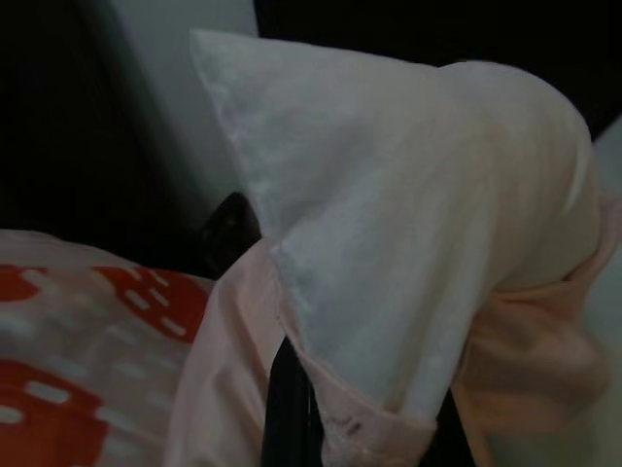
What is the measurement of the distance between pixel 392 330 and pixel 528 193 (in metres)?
0.04

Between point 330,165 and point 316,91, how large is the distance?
1.3cm

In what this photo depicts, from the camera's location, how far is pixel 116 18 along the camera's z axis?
677 mm

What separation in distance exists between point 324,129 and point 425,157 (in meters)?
0.02

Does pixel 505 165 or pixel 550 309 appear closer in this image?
pixel 505 165

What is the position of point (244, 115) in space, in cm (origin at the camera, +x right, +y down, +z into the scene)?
(-1.2, -2.1, 7.2)

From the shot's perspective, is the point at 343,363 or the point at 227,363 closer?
the point at 343,363

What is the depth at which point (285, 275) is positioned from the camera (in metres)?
0.07

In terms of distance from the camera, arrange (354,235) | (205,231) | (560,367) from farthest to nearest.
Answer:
(205,231) → (560,367) → (354,235)

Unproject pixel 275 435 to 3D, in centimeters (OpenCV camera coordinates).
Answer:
(-0.6, 3.4, 6.4)

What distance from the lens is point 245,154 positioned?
2.88 inches

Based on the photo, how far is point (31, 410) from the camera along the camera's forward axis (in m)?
0.18

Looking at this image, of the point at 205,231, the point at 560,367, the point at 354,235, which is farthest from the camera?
the point at 205,231

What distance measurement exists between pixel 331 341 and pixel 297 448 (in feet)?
0.06

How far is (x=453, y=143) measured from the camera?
70 millimetres

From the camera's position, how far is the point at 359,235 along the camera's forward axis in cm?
6.4

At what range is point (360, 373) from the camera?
6.4 centimetres

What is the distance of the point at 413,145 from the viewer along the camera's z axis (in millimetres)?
67

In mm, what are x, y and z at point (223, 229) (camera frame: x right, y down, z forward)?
(-204, 1, 910)

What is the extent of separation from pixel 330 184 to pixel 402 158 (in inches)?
0.51

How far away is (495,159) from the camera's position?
0.07 m

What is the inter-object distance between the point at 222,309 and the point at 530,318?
4.04 inches

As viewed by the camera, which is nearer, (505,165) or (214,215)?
(505,165)
